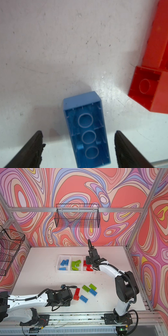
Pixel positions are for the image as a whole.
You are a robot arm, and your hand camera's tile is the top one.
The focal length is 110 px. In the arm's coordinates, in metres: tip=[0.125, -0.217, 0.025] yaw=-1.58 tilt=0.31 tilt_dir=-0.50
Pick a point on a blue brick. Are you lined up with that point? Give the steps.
Blue brick: at (83, 108)
Spot straight below the gripper: (77, 138)
Offset right in the picture ≈ 0.006 m
Offset up in the picture ≈ 0.025 m
Picture right, in the arm's axes = (cos(yaw), sin(yaw)) = (cos(-1.58), sin(-1.58)) = (-0.009, -1.000)
Picture up, in the arm's axes = (-sin(yaw), cos(yaw)) = (1.000, -0.009)
Move = offset right · picture right + offset up · picture up = 0.006 · (-0.009, -1.000) + 0.025 · (1.000, -0.009) = (0.025, -0.006) m
New position = tip + move = (0.125, -0.217) + (0.025, -0.006) = (0.150, -0.223) m
Length of the move = √(0.025² + (-0.006)²) = 0.026 m
Lined up (within 0.02 m)? 0.026 ≥ 0.02, so no
